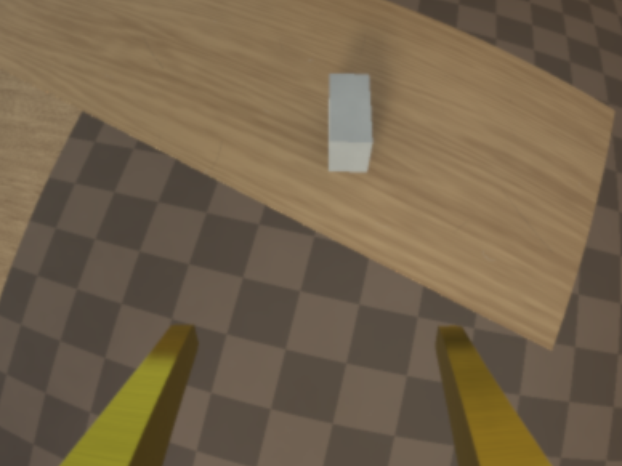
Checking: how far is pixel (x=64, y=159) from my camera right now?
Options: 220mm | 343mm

343mm

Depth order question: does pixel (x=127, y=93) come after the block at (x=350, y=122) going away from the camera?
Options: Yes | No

Yes

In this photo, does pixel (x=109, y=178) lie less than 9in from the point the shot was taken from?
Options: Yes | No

No

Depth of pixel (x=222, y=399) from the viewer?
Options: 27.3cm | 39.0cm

27.3cm

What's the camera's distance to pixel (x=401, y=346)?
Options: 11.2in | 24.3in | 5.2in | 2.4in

11.2in

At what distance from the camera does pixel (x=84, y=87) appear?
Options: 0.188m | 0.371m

0.371m

